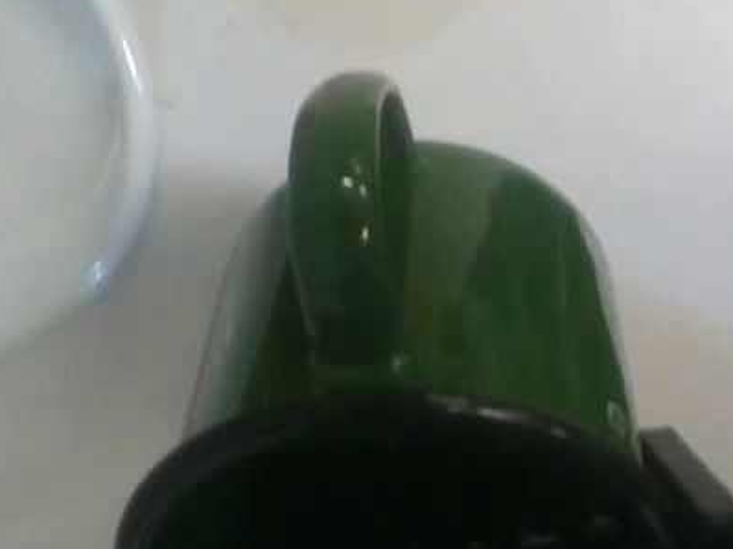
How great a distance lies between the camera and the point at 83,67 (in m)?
0.366

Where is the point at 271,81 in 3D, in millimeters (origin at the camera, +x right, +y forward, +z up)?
(-31, 366, 62)

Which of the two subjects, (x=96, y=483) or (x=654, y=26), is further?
(x=96, y=483)

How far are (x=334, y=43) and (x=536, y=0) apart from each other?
0.216 ft

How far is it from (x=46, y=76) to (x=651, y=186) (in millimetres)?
198

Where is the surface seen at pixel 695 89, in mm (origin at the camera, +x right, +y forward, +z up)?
(105, 355, 60)

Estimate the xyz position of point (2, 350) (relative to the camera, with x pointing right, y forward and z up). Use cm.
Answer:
(-12.2, 38.7, -2.6)

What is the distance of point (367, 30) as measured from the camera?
360 mm

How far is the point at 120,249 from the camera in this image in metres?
0.375

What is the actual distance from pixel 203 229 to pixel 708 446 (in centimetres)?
18.7

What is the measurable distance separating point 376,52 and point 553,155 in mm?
66

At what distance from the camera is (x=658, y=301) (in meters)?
0.368

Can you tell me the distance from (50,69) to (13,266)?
64 mm

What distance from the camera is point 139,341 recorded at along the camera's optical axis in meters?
0.384

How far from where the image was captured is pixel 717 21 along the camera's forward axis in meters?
0.350

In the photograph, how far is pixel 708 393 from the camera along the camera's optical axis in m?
0.373

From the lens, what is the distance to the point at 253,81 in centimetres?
36.6

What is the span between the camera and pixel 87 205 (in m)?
0.374

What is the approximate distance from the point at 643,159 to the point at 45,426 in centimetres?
22.2
